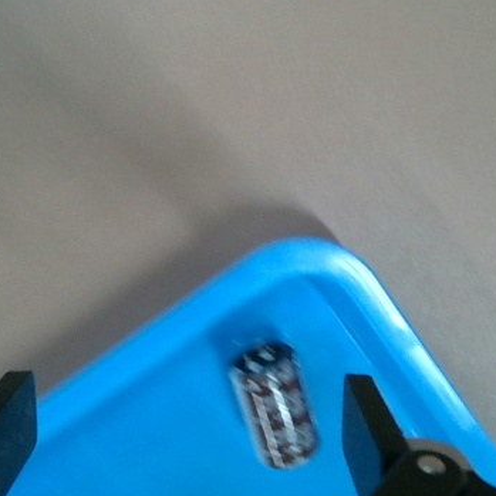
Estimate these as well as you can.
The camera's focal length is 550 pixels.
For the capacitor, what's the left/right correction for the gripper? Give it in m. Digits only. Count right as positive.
+0.029
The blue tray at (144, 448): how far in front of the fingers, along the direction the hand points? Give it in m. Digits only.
0.095
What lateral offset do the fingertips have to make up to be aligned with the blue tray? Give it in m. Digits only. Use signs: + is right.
-0.028
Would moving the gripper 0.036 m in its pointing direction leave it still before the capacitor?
Yes
